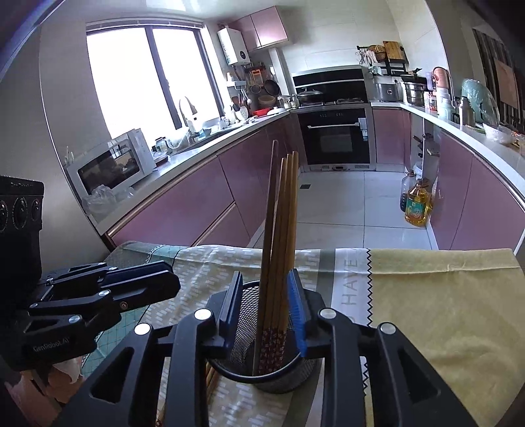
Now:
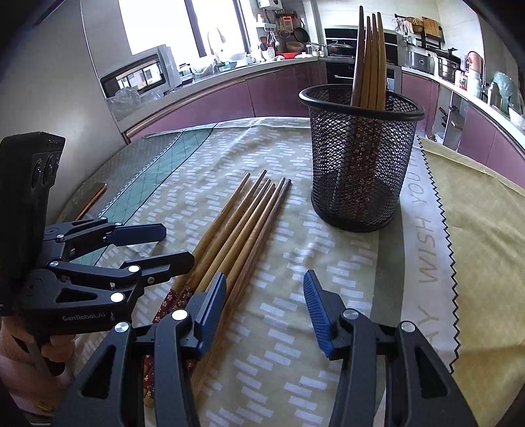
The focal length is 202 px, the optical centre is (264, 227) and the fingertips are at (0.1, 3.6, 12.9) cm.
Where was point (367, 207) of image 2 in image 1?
[280, 381]
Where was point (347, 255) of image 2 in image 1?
[264, 411]
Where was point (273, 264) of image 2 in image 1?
[215, 412]
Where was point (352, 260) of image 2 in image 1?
[266, 415]
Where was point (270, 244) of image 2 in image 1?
[213, 398]
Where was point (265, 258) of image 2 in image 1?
[210, 408]
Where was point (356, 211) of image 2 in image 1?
[272, 383]
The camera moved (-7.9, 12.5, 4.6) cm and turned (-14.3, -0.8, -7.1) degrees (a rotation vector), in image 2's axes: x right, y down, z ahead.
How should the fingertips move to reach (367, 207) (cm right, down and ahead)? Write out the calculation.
Match in image 1: (280, 381)
Lens distortion: too large to triangulate
Estimated depth ≈ 13.1 cm
Right of the camera ≈ 7.4 cm
Down from the camera ≈ -1.4 cm
From the fingertips = (right, down, depth) - fingertips = (7.4, -1.4, 13.1) - (0.1, 3.6, 12.9) = (7.3, -5.0, 0.2) cm
Would closing now pinch that exact spot? no
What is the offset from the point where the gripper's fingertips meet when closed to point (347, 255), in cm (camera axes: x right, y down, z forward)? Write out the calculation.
Match in image 1: (264, 411)
Lens distortion: too large to triangulate
Estimated depth ≈ 13.6 cm
Right of the camera ≈ 6.1 cm
Down from the camera ≈ 2.0 cm
From the fingertips = (right, down, depth) - fingertips = (6.1, 2.0, 13.6) - (0.1, 3.6, 12.9) = (6.0, -1.6, 0.7) cm
Would closing now pinch that exact spot? no
